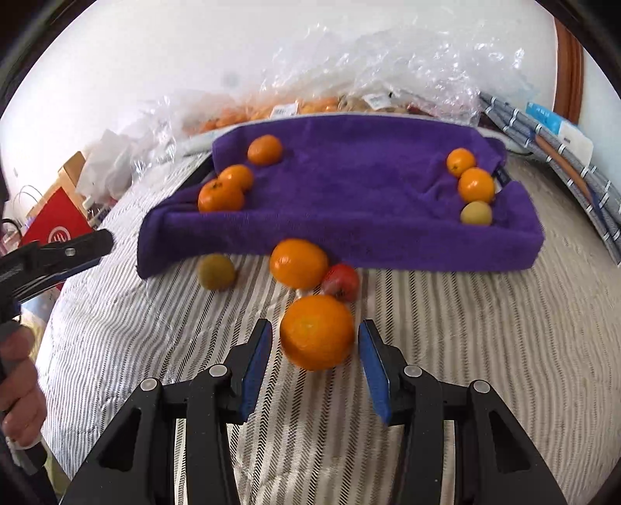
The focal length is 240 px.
As seen in the photo, which lies farther from the camera: pixel column 388, row 372 or pixel column 136, row 181? Answer in JSON. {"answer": "pixel column 136, row 181"}
What depth does the camera see pixel column 155, row 268 at (centimetres)? Answer in JSON. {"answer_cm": 18.5}
Distance of pixel column 136, row 181 relative to pixel column 497, row 132 (centimetres)? Answer in JSON. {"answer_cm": 56.4}
How much distance separates the camera from pixel column 328, row 243 (centimetres)? Answer in JSON. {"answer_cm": 15.3}
How much more distant from the viewpoint is pixel column 497, row 132 than pixel column 472, row 212 (centimetres)? Answer in JSON. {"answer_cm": 9.4}
Tell me how far into the scene pixel column 329, row 295 sits, measured from the camera. Use centimetres. Answer in JSON. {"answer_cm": 13.8}
